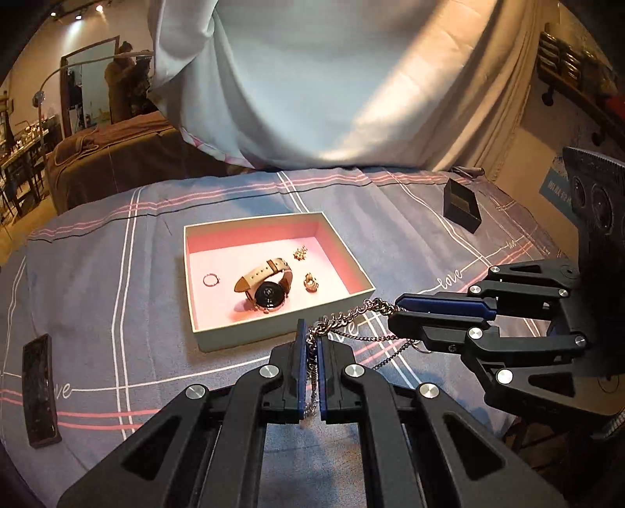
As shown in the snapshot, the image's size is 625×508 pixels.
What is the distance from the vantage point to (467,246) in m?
0.45

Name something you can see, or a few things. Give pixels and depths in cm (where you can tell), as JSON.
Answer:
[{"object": "blue-grey cloth", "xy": [117, 273], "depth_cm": 25.8}, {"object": "dark phone", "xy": [39, 387]}, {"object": "open pink-lined box", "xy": [254, 332], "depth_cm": 22.6}, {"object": "white drape", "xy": [332, 78], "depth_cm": 40.9}, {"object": "beige-strap watch", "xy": [269, 289], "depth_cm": 28.5}, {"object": "thin ring", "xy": [211, 279]}]

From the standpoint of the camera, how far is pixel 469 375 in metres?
0.24

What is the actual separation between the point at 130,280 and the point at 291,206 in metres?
0.30

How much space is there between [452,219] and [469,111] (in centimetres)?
44.2

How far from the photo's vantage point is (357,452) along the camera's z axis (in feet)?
0.57

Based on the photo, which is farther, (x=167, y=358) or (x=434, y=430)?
(x=167, y=358)

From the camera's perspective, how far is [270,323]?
0.743 ft

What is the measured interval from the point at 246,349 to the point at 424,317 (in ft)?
0.63

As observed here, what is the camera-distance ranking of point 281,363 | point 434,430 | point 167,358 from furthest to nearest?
point 167,358 → point 281,363 → point 434,430

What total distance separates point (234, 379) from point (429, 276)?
1.109 ft

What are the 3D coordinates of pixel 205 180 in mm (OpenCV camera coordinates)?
(-219, -169, 437)

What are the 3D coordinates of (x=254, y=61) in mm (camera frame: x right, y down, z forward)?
(-119, -414, 352)

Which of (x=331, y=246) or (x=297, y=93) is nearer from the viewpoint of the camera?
(x=331, y=246)

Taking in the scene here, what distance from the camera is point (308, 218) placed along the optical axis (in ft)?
1.15

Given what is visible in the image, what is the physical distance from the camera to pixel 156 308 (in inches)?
9.57

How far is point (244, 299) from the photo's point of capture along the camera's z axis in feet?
0.91

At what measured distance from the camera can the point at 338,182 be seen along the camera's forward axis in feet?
1.65
